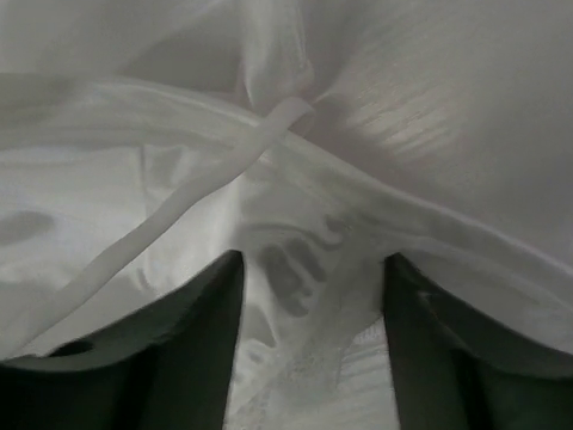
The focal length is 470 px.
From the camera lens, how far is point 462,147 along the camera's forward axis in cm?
13.3

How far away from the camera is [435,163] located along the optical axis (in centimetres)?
13.7

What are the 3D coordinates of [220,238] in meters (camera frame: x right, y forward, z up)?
(-0.021, 0.154, -0.007)

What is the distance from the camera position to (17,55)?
0.197m

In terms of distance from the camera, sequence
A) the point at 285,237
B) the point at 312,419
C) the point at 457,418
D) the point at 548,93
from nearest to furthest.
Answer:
1. the point at 457,418
2. the point at 548,93
3. the point at 285,237
4. the point at 312,419

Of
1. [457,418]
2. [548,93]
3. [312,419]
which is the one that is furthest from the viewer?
[312,419]

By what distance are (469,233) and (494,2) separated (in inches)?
2.58

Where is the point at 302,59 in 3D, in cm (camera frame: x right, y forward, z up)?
(0.5, 14.6, 4.9)

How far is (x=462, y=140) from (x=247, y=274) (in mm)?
78

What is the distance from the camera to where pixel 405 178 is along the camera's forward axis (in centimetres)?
14.1

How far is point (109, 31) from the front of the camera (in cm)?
17.6

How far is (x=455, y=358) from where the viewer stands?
0.072 metres

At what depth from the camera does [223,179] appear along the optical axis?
0.148 meters

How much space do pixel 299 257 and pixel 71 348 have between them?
0.258ft

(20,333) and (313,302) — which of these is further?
(20,333)

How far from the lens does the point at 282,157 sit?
14.3 centimetres

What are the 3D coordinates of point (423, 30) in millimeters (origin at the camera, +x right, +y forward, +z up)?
(40, 131, 54)

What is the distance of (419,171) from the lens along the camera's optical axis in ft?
0.456

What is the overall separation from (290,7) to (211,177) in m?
0.059

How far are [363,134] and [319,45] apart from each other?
3.1 cm

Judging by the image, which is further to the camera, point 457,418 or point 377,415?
point 377,415

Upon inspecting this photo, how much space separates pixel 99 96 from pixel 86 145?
1.7 cm
